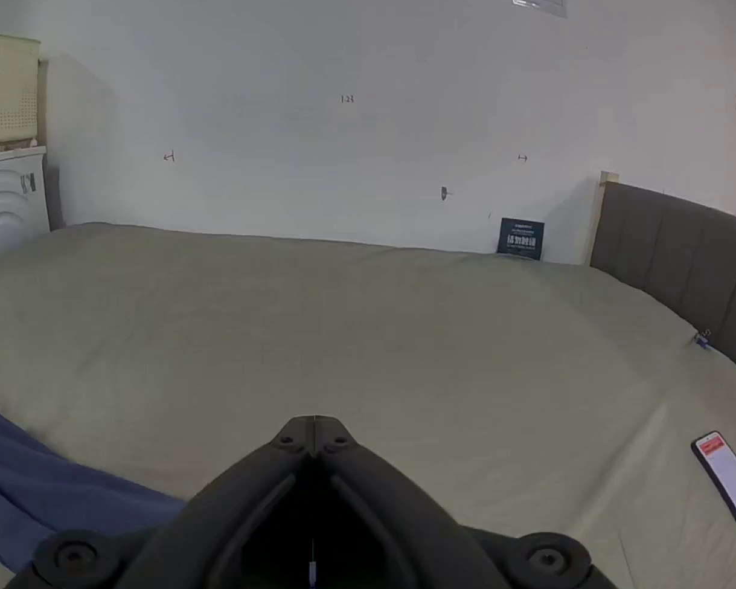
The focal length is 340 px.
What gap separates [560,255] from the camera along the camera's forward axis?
1179 mm

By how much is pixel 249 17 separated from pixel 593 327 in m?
1.315

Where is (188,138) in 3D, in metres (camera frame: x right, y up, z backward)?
(-0.616, 0.544, -0.994)

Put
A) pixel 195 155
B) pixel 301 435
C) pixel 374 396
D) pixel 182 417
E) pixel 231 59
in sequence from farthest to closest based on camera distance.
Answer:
pixel 195 155 > pixel 231 59 > pixel 374 396 > pixel 182 417 > pixel 301 435

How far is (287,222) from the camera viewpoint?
1123 millimetres

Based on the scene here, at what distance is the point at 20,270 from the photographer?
0.579m

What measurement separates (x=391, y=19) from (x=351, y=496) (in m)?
1.213

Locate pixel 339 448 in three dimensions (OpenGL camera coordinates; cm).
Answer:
(-0.7, -4.3, -8.9)

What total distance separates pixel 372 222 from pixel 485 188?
0.401 meters

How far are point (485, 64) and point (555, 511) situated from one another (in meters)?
1.174

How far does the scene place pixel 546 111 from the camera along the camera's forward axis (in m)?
0.978

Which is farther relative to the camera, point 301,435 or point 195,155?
point 195,155

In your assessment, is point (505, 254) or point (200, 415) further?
point (505, 254)

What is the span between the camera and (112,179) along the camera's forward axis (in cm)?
103.6

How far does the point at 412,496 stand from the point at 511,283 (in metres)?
0.855

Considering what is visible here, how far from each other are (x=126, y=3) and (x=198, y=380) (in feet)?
4.727

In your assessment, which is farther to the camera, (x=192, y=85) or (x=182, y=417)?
(x=192, y=85)

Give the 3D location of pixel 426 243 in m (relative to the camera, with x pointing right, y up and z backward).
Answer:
(0.203, 0.173, -1.160)

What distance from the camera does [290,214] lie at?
1.113 m

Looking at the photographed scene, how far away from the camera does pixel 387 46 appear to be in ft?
2.954

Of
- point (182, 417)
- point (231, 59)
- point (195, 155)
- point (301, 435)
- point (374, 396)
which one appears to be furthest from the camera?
point (195, 155)

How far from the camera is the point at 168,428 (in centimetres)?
31.1

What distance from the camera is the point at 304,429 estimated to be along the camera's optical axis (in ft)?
0.330
